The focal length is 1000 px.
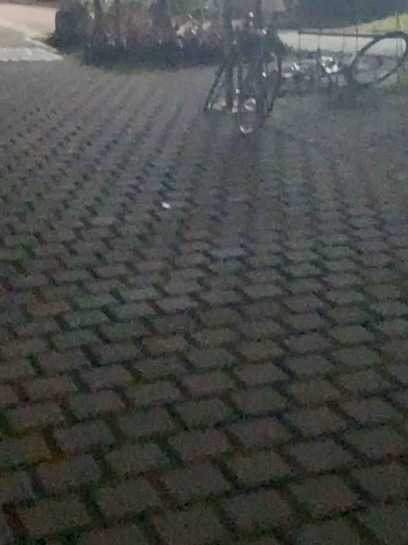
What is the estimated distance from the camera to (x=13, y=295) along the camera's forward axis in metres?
4.31

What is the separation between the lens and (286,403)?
3.25 metres

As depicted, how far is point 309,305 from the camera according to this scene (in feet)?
13.6

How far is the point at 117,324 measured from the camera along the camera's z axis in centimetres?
396

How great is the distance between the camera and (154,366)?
3.55m

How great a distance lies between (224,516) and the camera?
8.57 feet

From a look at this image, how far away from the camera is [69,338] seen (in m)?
3.83
